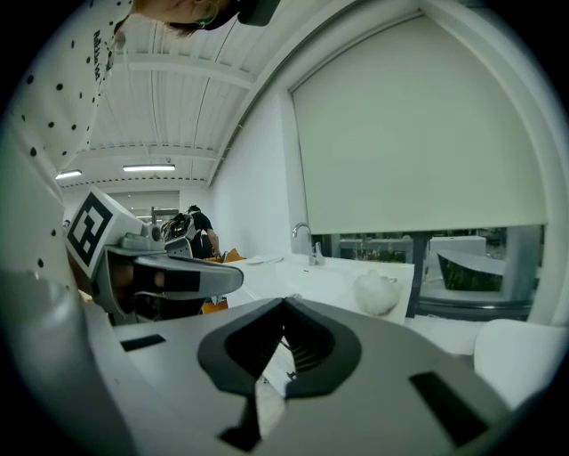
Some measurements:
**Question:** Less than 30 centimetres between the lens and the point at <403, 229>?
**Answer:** No

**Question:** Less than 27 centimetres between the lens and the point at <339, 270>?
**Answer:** No

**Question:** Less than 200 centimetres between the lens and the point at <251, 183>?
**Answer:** Yes

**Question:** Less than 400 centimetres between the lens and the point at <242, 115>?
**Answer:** Yes

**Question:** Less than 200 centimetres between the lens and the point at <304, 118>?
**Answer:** Yes

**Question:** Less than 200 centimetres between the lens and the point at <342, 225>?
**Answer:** Yes

